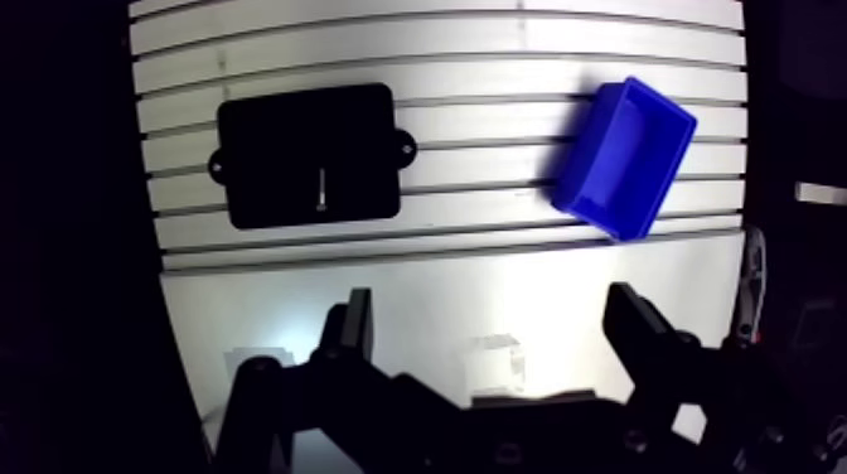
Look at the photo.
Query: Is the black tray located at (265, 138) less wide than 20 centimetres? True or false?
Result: True
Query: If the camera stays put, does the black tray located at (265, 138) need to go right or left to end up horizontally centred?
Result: right
